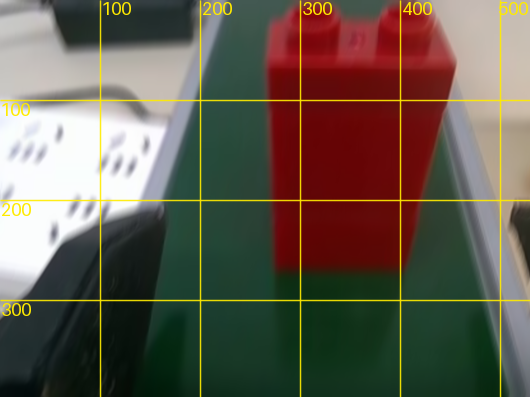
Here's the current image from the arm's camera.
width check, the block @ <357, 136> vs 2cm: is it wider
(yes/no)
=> yes
